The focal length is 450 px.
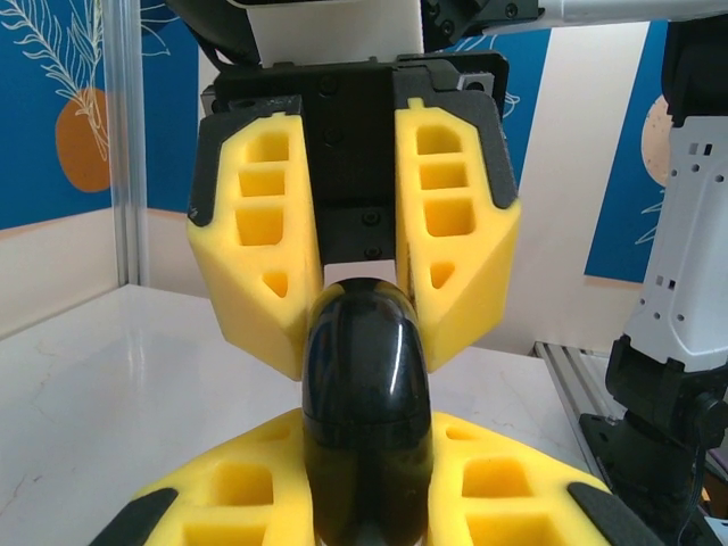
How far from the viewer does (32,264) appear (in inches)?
24.75

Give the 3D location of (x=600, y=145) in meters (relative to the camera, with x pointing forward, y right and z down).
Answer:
(0.640, 0.339, -0.184)

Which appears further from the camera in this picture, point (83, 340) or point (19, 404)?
point (83, 340)

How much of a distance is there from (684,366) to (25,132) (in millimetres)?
790

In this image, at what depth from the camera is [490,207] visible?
0.09m

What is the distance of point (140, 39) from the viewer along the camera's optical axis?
2.352 feet

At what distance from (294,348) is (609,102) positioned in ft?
2.28

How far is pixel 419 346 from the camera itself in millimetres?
70

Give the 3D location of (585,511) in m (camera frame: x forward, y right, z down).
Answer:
(0.057, 0.028, 0.031)

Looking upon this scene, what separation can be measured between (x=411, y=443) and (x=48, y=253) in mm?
757

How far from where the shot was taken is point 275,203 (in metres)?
0.10

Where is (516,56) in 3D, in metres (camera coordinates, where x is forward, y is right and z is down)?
(0.623, 0.214, -0.303)

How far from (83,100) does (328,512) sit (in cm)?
79.9

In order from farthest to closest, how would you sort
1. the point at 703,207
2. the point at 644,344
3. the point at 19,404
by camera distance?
the point at 19,404 → the point at 644,344 → the point at 703,207

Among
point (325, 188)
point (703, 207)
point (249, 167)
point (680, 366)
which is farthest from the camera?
point (680, 366)

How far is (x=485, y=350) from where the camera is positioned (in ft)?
2.24

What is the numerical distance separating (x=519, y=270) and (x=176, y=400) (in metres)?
0.53

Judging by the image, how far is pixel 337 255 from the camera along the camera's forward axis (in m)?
0.16

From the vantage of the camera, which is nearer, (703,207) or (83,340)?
(703,207)

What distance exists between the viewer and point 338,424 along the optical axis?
61 millimetres

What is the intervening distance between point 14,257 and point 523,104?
739mm

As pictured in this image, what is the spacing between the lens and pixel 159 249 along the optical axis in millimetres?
818

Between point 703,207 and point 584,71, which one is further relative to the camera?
point 584,71
